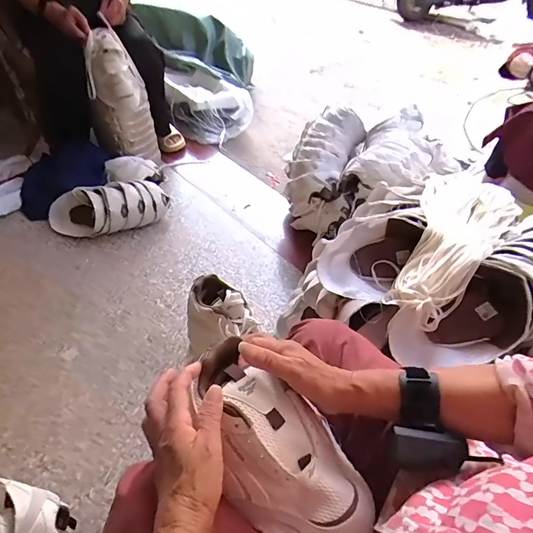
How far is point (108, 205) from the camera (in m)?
1.13
